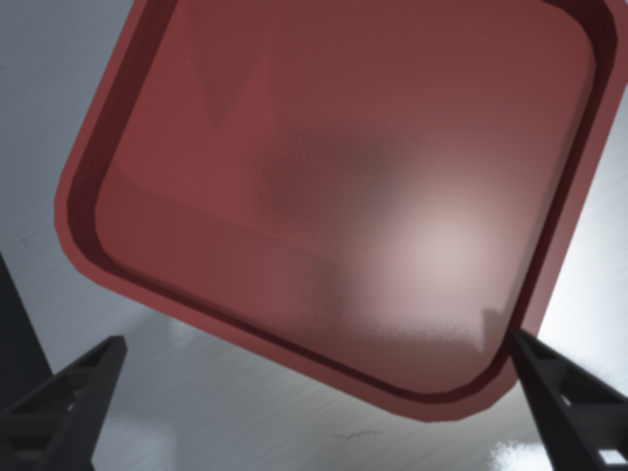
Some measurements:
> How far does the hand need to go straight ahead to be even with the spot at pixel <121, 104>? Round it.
About 7 cm
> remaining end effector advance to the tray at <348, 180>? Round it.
About 5 cm
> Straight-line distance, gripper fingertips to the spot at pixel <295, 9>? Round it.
About 11 cm
